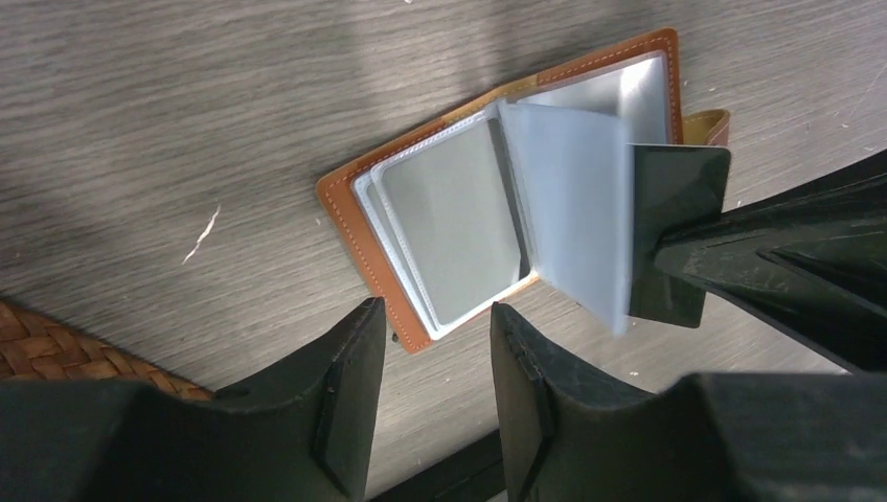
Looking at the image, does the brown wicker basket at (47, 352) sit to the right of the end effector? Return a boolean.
false
